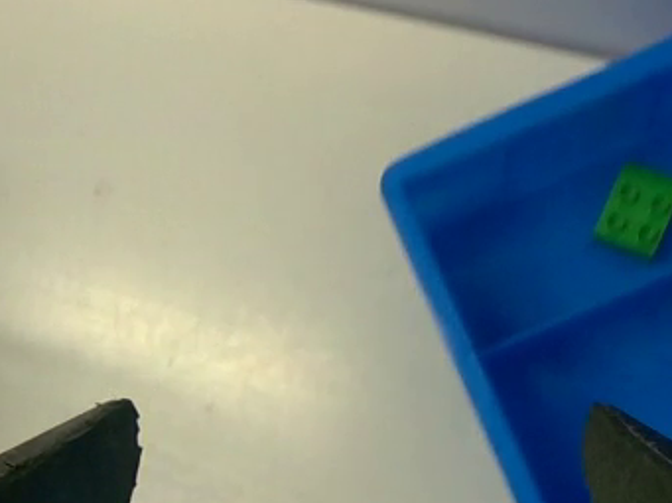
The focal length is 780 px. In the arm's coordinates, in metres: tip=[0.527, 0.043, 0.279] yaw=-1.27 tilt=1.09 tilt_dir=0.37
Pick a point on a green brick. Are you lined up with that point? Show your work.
Green brick: at (639, 212)
Spot straight below the gripper: (449, 461)
Offset right in the image ≈ 0.099 m
Offset up in the image ≈ 0.122 m
Image right, in the arm's axes = (cos(yaw), sin(yaw)) = (cos(-1.27), sin(-1.27)) = (0.296, -0.955)
Image up, in the arm's axes = (-sin(yaw), cos(yaw)) = (0.955, 0.296)
Move = offset right × image right + offset up × image up = 0.099 × (0.296, -0.955) + 0.122 × (0.955, 0.296) = (0.146, -0.058) m
New position = tip + move = (0.527, 0.043) + (0.146, -0.058) = (0.673, -0.015) m
Length of the move = √(0.146² + (-0.058)²) = 0.157 m
Lined up (within 0.02 m)? 0.157 ≥ 0.02, so no
